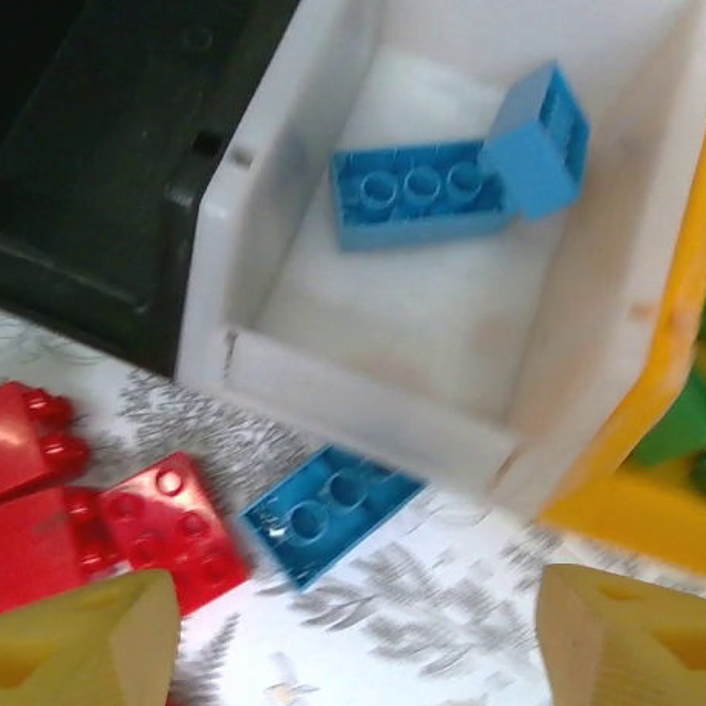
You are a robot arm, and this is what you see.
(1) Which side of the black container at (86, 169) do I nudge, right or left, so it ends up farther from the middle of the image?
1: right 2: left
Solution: 1
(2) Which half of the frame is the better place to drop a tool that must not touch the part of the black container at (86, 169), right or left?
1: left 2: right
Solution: 2
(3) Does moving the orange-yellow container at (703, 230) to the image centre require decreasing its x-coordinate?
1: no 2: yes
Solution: 2
